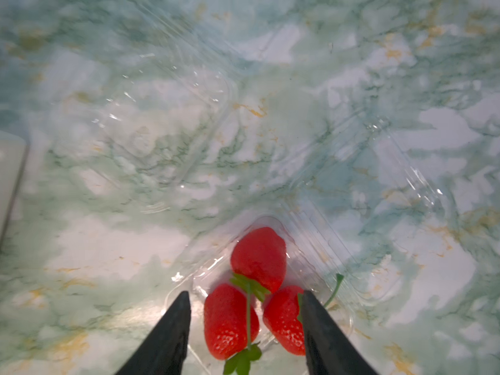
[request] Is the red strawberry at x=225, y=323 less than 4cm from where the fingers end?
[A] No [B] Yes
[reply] A
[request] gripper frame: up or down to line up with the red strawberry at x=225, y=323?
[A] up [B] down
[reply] B
